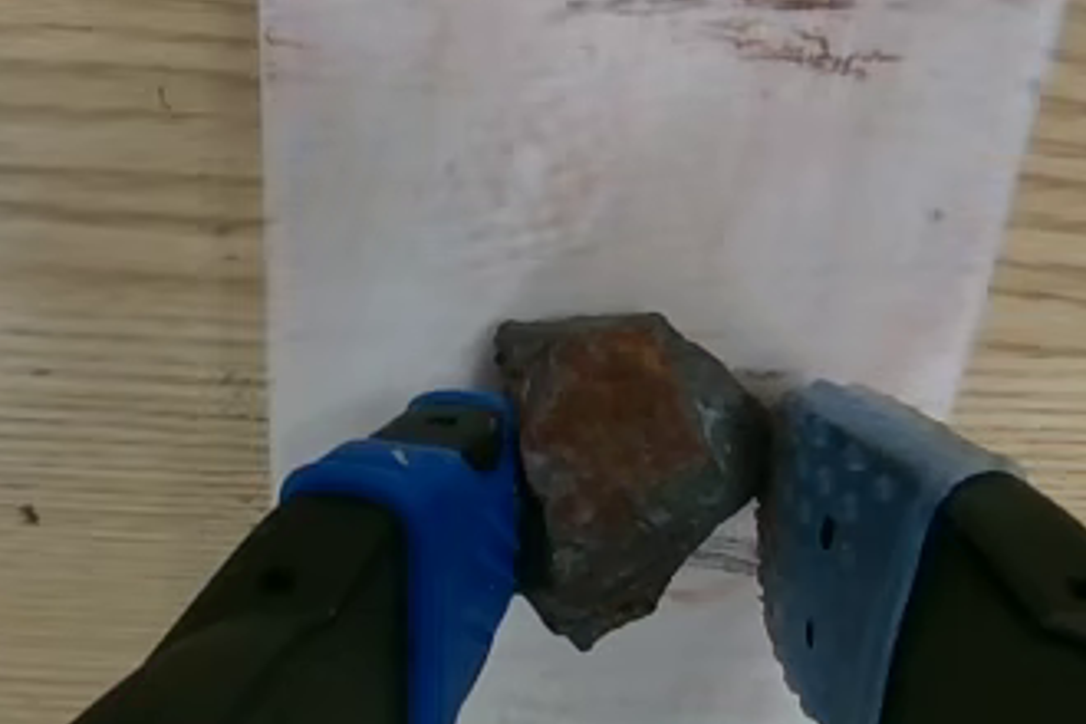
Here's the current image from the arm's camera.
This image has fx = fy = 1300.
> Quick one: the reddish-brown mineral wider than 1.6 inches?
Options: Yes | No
No
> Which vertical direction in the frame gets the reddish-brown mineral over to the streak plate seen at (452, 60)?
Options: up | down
up
